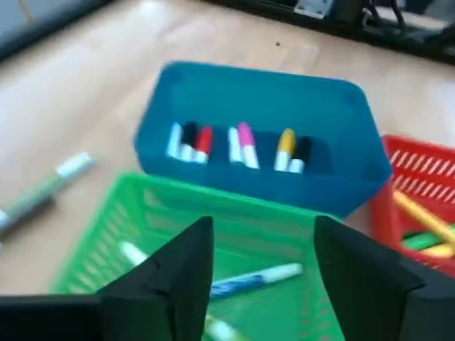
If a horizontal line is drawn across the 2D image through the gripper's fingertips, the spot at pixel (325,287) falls below it.
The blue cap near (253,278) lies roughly 119 mm from the fingertips.
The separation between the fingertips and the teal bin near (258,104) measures 210 mm.
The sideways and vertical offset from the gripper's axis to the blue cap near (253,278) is 4 mm right and 88 mm down.
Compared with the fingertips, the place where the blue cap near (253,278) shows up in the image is lower.
